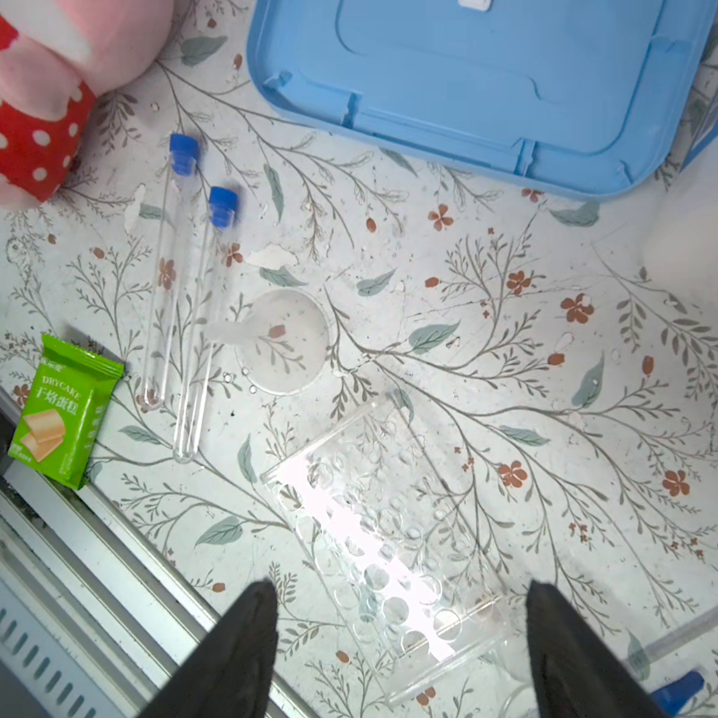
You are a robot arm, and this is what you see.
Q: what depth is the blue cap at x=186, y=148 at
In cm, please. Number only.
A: 25.8
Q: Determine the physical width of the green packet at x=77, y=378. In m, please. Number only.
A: 0.047
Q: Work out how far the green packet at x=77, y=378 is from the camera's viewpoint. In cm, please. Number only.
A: 26.3
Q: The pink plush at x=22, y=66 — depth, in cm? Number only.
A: 20.2
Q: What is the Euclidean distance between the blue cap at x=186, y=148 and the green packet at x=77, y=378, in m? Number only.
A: 0.150
